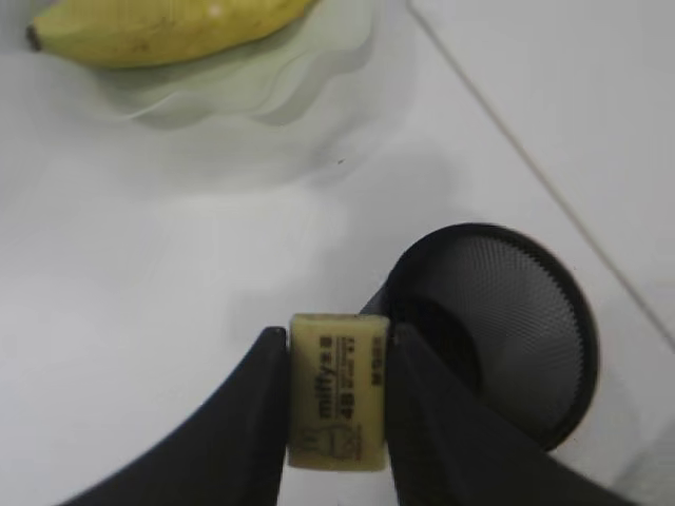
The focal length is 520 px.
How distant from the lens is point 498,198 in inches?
13.11

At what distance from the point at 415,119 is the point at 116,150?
0.187 metres

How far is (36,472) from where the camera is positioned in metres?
0.233

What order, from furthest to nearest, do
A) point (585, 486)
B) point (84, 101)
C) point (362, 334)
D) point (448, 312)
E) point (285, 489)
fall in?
point (84, 101), point (448, 312), point (285, 489), point (362, 334), point (585, 486)

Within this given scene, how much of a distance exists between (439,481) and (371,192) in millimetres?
260

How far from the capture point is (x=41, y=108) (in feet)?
0.999

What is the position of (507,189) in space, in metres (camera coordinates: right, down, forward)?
(0.109, -0.029, 0.337)

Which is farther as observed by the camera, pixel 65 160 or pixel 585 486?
pixel 65 160

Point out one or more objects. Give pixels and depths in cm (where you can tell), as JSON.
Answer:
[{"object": "black mesh pen holder", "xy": [496, 328]}, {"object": "pale yellow eraser", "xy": [335, 391], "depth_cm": 11.1}]

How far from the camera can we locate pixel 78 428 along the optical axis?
0.797 feet

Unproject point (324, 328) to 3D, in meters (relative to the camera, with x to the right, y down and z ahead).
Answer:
(-0.003, 0.020, 0.111)

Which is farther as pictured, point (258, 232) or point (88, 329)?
point (258, 232)

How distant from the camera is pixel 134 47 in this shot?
294mm

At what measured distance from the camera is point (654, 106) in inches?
15.22

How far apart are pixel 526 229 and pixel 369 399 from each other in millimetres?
247

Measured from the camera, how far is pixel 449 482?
0.063m

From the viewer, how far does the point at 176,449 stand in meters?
0.072

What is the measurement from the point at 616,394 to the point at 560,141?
0.168 meters
